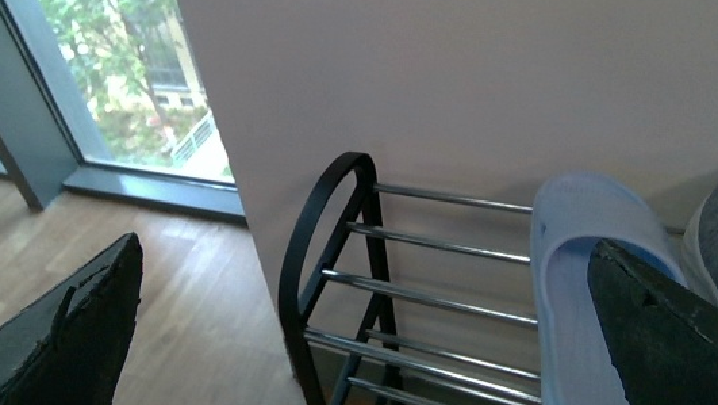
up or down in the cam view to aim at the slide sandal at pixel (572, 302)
I'd say down.
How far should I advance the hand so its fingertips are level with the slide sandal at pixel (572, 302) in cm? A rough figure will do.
About 19 cm.
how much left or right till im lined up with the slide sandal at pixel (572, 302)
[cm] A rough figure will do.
About 17 cm to the right.
